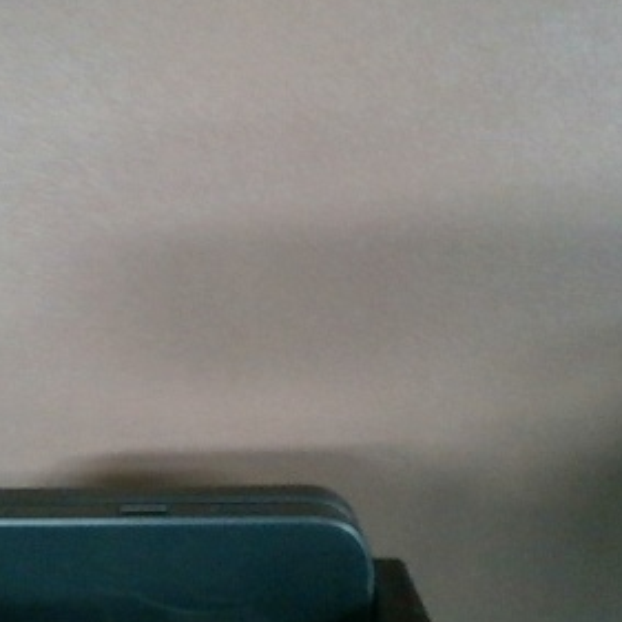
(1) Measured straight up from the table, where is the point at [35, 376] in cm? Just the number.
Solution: 0.0
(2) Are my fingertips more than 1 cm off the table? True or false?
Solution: true
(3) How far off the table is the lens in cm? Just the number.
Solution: 18.0
